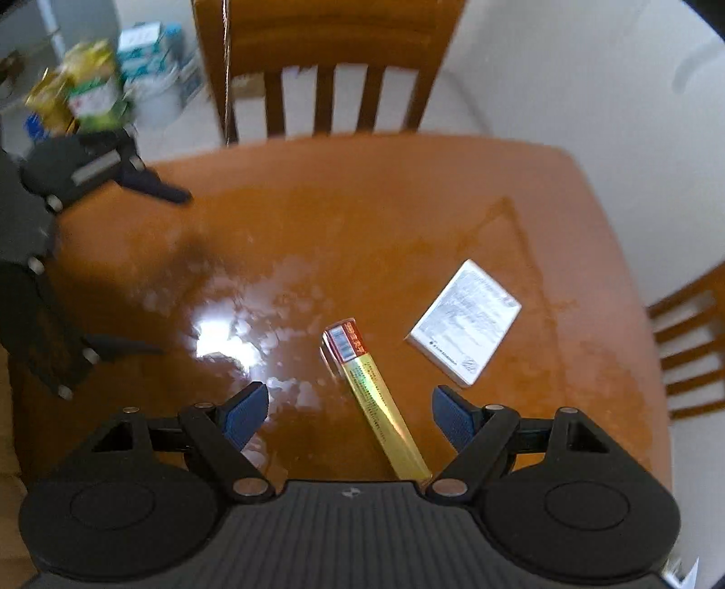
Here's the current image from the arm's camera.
Measured from the camera, the gold box at (x=376, y=403) is 23.3cm away.
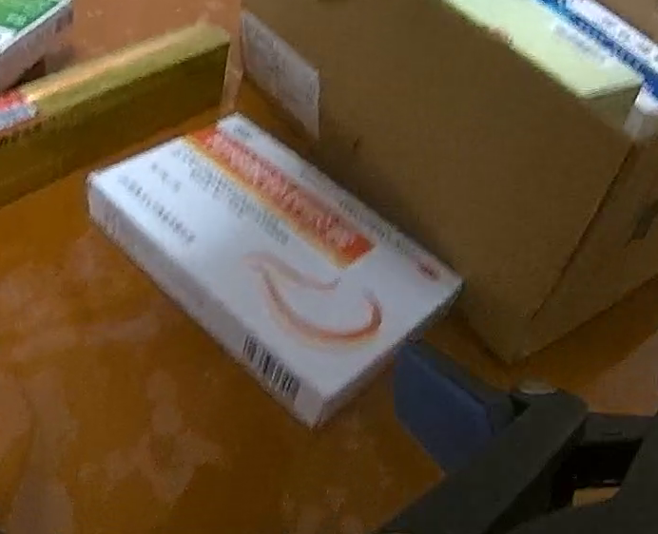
Measured from the camera, the wooden table at (x=45, y=358) is 22.3cm away.
